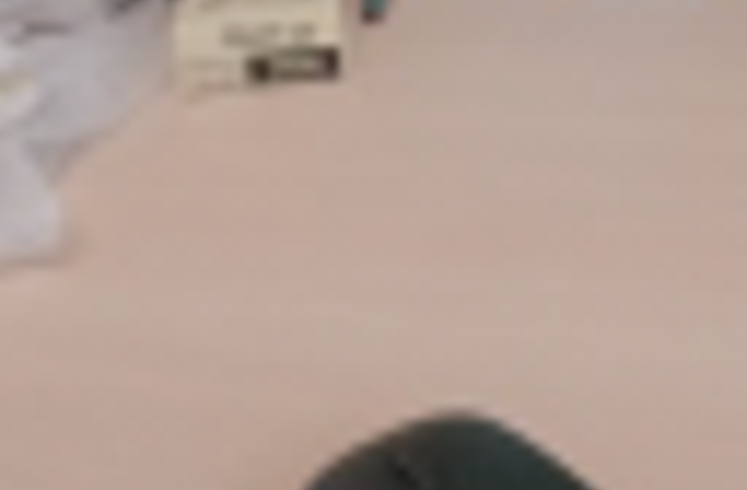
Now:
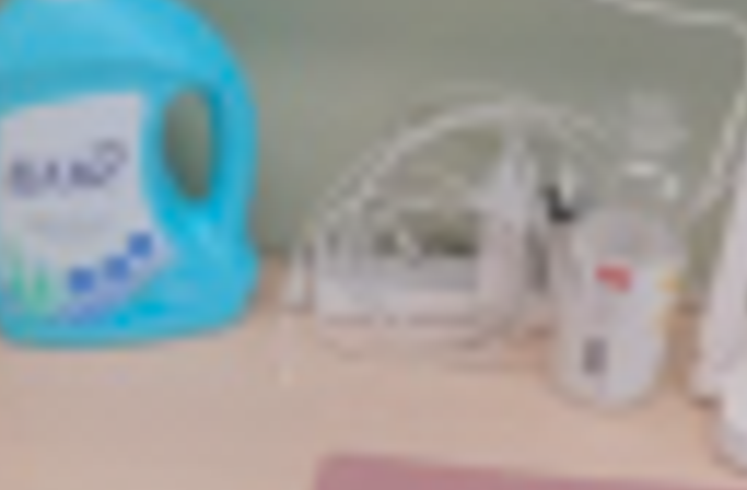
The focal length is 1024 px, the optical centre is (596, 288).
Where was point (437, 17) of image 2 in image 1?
out of view
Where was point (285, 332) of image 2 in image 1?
out of view
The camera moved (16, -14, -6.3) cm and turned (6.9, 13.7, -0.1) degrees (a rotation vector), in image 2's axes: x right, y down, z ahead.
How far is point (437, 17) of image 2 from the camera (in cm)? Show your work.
In image 1: out of view, so can't triangulate
Depth: about 62.6 cm
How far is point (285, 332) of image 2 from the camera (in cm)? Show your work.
In image 1: out of view, so can't triangulate
Depth: about 62.8 cm
